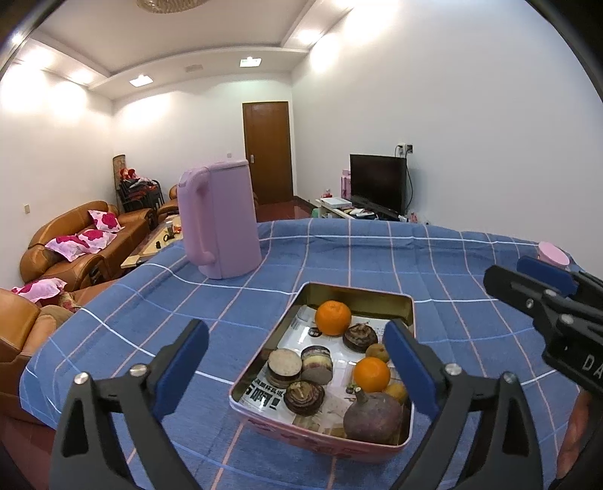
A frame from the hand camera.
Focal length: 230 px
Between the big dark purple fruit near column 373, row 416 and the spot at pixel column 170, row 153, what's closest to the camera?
the big dark purple fruit near column 373, row 416

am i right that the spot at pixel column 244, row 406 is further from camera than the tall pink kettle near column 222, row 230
no

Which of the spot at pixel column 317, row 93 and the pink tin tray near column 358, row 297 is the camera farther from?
the spot at pixel column 317, row 93

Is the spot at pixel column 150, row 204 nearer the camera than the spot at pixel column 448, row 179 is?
no

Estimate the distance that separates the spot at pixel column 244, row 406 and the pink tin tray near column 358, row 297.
about 20 cm

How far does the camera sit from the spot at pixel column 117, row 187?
about 308 cm

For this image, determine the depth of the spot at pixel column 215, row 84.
about 321 cm

